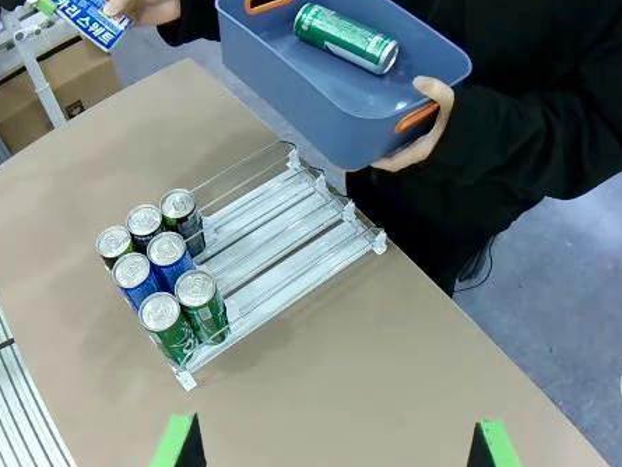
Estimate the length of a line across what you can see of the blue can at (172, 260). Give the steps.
Real size ≈ 5.4 cm
Opposite edges: (152, 270), (189, 252)
Apparent size = √((189 - 152)² + (270 - 252)²) = 41 px
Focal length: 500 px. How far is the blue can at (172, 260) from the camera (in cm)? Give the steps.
Depth = focal length · real size / apparent size = 500 · 5.4 / 41 = 65.9 cm
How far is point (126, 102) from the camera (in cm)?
96.4
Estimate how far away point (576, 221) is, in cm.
193.1
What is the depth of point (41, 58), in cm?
180.5
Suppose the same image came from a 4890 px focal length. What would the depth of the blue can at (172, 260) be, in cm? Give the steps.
Depth = focal length · real size / apparent size = 4890 · 5.4 / 41 = 644.0 cm
